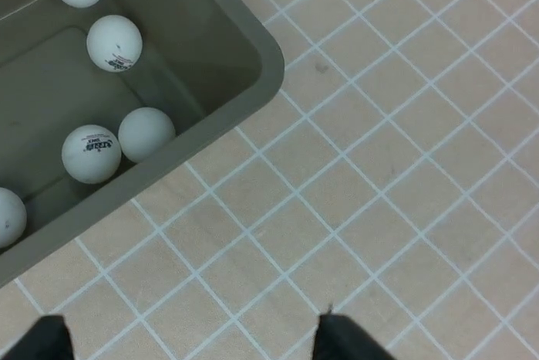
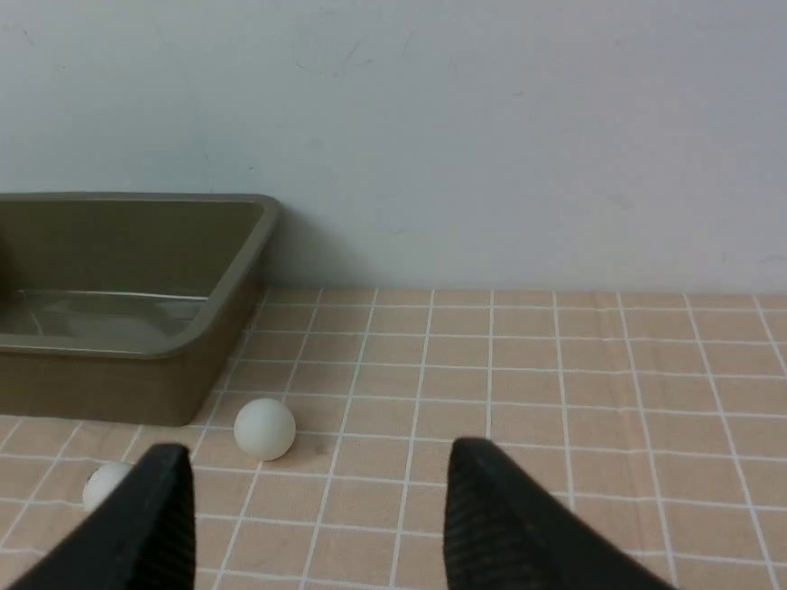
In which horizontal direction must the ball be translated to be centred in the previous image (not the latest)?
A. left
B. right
B
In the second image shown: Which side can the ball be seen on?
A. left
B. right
A
